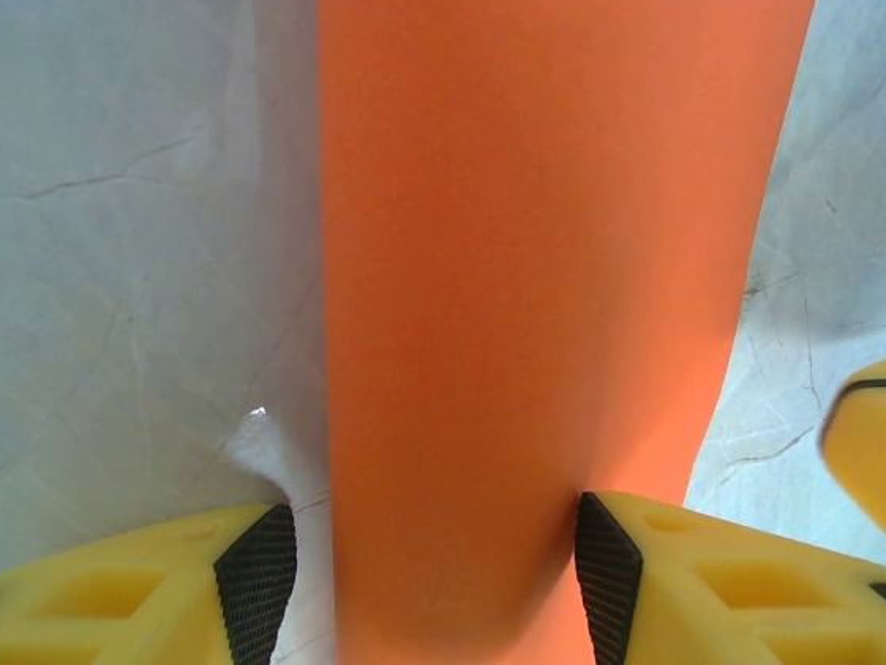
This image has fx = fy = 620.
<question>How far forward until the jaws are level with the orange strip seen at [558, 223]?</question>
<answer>Around 1.3 cm to go.</answer>
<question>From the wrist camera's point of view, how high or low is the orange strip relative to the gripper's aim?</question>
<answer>That's 4.3 cm up, gripper frame.</answer>
